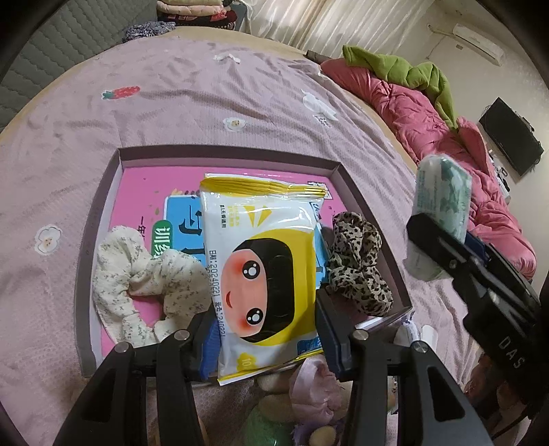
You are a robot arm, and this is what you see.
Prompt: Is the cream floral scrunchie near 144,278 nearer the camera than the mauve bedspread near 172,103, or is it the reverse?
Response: cream floral scrunchie

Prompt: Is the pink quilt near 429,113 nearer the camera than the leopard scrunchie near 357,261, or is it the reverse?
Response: leopard scrunchie

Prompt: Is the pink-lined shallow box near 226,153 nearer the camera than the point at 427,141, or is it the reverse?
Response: pink-lined shallow box near 226,153

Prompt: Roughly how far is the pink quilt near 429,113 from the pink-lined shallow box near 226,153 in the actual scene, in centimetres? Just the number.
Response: 90.4

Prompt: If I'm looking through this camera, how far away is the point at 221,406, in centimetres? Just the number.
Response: 11.8

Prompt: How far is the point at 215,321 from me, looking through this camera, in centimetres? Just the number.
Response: 8.9

